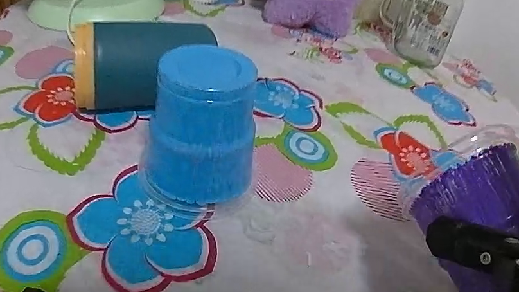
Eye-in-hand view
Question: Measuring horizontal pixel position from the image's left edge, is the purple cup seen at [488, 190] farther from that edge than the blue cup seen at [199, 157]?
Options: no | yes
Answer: yes

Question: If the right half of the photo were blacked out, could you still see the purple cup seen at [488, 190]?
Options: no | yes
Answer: no

